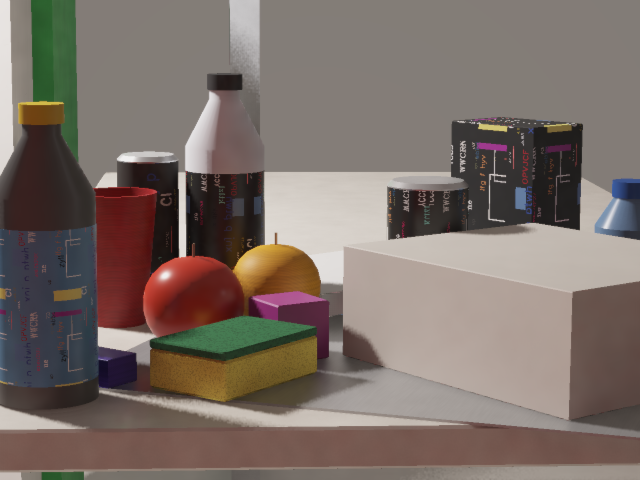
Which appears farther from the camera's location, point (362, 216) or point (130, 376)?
point (362, 216)

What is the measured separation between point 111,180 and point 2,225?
1285 mm

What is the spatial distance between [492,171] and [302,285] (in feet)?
0.71

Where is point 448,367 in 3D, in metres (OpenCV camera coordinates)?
(0.090, 0.089, 1.143)

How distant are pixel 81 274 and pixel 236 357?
118 millimetres

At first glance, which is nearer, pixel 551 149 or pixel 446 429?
pixel 446 429

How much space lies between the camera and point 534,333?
107.2 cm

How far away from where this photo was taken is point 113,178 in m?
2.37

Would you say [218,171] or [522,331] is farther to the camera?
[218,171]

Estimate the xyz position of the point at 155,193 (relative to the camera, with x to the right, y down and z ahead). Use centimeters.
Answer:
(-13.5, -3.8, 134.1)

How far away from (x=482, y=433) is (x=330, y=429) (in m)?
0.10

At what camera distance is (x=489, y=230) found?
1301mm

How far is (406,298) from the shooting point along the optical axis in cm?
117.2

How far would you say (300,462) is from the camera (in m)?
1.05

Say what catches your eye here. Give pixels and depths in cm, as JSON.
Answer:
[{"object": "bottle", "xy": [224, 177], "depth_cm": 136.7}, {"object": "box", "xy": [502, 314], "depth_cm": 109.4}]

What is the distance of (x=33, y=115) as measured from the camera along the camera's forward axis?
1.07 metres

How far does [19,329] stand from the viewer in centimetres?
107.1

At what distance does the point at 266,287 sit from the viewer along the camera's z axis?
1300 mm
